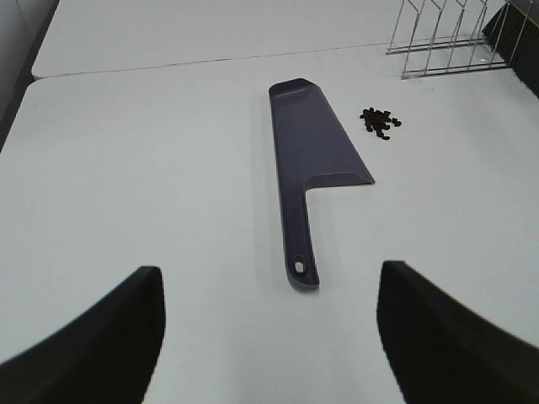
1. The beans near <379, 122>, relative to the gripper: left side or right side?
right
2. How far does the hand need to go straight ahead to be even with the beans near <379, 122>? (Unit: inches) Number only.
16.5
